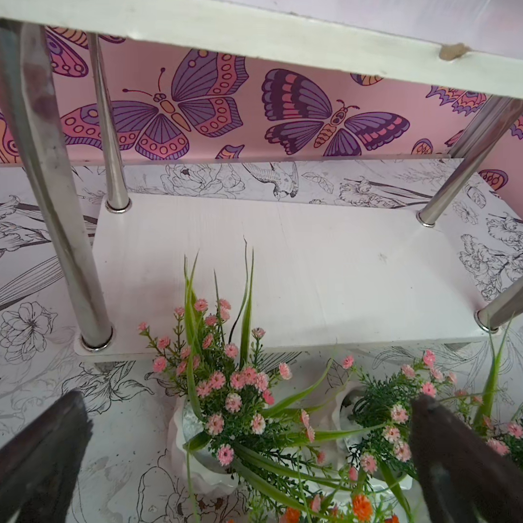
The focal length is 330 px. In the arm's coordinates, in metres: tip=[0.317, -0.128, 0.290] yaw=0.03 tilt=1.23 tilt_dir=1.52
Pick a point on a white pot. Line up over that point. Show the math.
White pot: pixel (212, 483)
Spot straight below the gripper: (186, 508)
Offset right in the image ≈ 0.013 m
Offset up in the image ≈ 0.008 m
Image right, in the arm's axes = (cos(yaw), sin(yaw)) = (cos(0.03), sin(0.03)) = (1.000, 0.030)
Image up, in the arm's axes = (-sin(yaw), cos(yaw)) = (-0.030, 1.000)
Move = offset right · image right + offset up · image up = 0.013 · (1.000, 0.030) + 0.008 · (-0.030, 1.000) = (0.013, 0.008) m
Target = tip + move = (0.317, -0.128) + (0.013, 0.008) = (0.330, -0.120) m
Distance to move = √(0.013² + 0.008²) = 0.015 m
Lined up already (within 0.02 m)? 0.015 < 0.02, so yes
